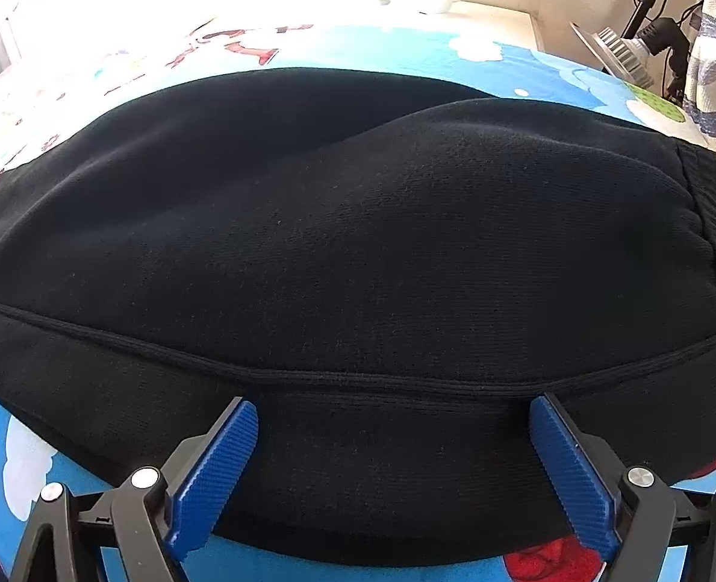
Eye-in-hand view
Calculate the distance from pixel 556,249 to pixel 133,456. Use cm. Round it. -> 18 cm
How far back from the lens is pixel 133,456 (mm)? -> 111 mm.
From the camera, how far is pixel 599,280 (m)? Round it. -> Roughly 0.12 m from the viewpoint.
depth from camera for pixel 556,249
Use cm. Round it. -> It's roughly 12 cm from the lens.
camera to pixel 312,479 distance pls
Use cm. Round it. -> That's 10 cm.
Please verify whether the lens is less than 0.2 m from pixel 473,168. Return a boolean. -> true
